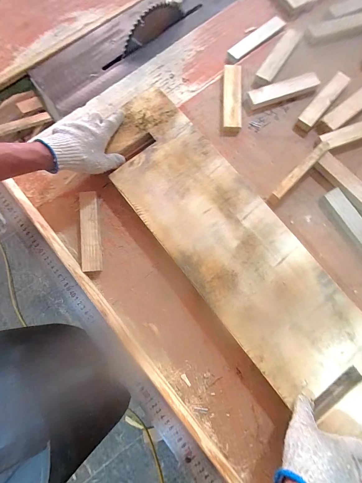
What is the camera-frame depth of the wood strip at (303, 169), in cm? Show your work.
Opposite edges: (327, 143), (270, 201)
Actual size across the line of sight ≈ 16.0 cm
Apparent size = √((327 - 270)² + (201 - 143)²) = 81 px
Focal length ≈ 240 px
Depth = focal length × actual size / apparent size = 240 × 16.0 / 81 = 47.4 cm
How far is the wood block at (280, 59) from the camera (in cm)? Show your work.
Opposite edges: (296, 30), (257, 86)
Actual size across the line of sight ≈ 15.2 cm
Apparent size = √((296 - 257)² + (86 - 30)²) = 68 px
Depth = focal length × actual size / apparent size = 240 × 15.2 / 68 = 53.6 cm
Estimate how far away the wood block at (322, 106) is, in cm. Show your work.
Opposite edges: (346, 75), (299, 130)
Actual size across the line of sight ≈ 15.4 cm
Apparent size = √((346 - 299)² + (130 - 75)²) = 72 px
Depth = focal length × actual size / apparent size = 240 × 15.4 / 72 = 51.3 cm
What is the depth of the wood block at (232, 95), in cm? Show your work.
Opposite edges: (232, 64), (231, 134)
Actual size across the line of sight ≈ 15.0 cm
Apparent size = √((232 - 231)² + (134 - 64)²) = 70 px
Depth = focal length × actual size / apparent size = 240 × 15.0 / 70 = 51.4 cm
